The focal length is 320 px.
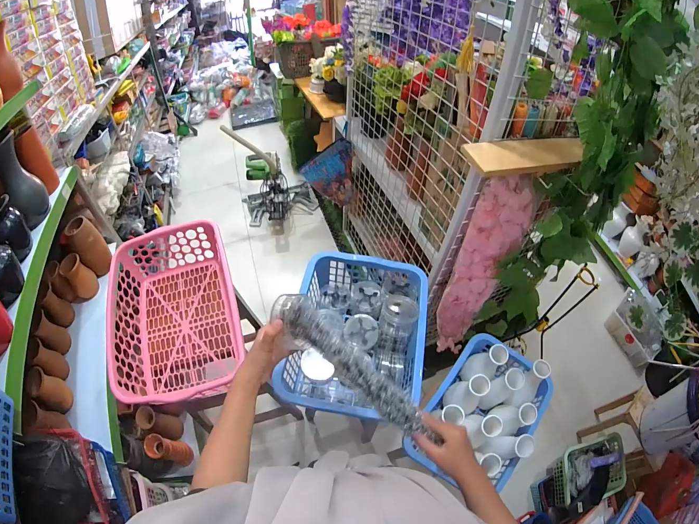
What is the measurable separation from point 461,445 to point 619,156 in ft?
2.258

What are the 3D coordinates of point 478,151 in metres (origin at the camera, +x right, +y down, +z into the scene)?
(0.247, -0.206, 0.550)

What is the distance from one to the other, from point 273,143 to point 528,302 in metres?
2.403

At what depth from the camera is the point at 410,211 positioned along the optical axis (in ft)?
3.582

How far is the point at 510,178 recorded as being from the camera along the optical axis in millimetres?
623

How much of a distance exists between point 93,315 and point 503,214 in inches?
50.30

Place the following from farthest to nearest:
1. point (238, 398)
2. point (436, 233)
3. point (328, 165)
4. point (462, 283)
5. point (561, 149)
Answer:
point (328, 165) > point (436, 233) > point (462, 283) > point (561, 149) > point (238, 398)

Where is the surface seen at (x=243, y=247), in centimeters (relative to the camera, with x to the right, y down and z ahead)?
(-64.5, -8.9, 188.9)

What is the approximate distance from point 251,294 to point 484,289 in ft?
4.124

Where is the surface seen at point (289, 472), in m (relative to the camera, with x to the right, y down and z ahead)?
(-0.062, 0.231, 0.292)

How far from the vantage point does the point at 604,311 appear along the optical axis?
5.378 feet

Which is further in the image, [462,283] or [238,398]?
[462,283]

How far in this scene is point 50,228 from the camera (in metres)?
0.598

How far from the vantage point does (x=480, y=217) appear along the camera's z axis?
70.2cm

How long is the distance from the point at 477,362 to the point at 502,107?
2.177ft

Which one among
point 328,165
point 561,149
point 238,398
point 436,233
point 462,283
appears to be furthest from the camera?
point 328,165

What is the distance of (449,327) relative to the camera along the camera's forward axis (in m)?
0.949

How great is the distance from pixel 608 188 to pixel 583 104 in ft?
0.900

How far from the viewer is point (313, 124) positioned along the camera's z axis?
6.798 feet

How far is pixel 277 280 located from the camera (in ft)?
5.720

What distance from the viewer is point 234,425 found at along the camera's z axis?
0.414m

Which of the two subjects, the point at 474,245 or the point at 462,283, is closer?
the point at 474,245

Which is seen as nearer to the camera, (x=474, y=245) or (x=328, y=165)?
(x=474, y=245)
